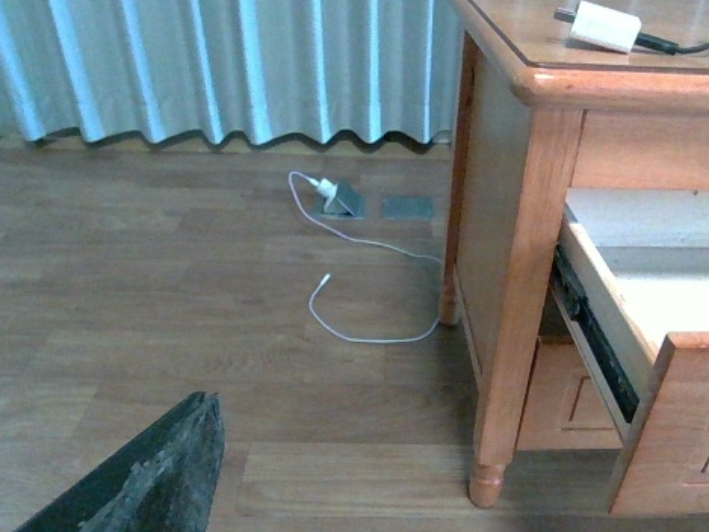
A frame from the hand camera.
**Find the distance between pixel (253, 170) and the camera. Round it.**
approx. 1.55 m

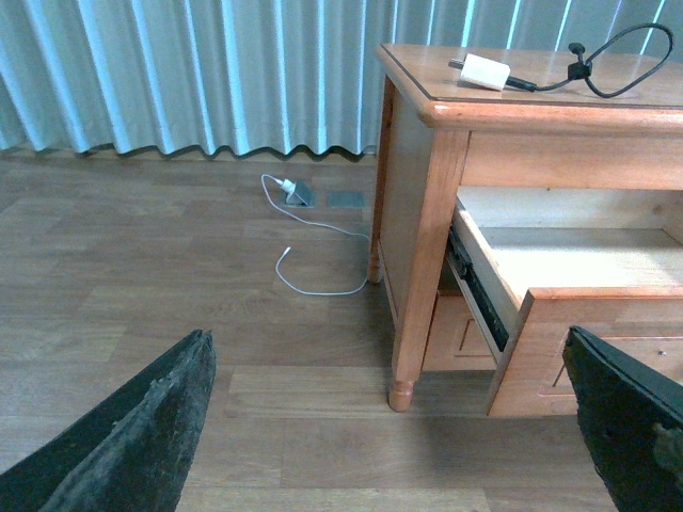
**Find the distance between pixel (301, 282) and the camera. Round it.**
approx. 1.00 m

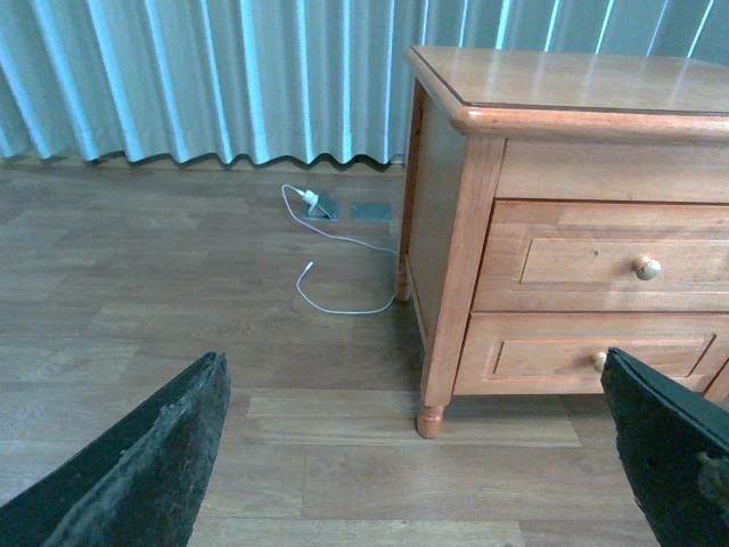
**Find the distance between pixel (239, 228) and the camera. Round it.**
approx. 1.25 m

